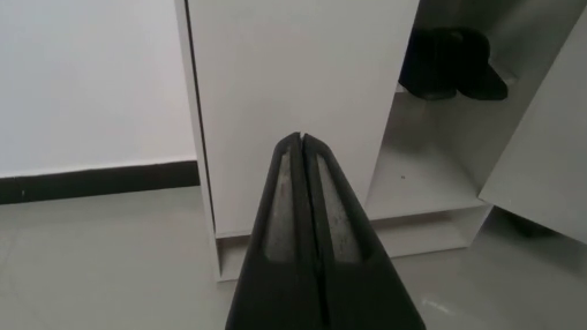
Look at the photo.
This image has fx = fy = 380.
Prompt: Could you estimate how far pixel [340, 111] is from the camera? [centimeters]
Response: 54.7 centimeters

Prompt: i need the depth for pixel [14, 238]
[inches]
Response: 32.7 inches

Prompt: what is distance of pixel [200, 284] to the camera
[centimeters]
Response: 79.1 centimeters

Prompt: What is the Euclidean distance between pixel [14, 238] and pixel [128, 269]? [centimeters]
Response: 29.3 centimeters

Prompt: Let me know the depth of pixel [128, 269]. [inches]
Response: 31.6 inches

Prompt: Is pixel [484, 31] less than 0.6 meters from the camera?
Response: no

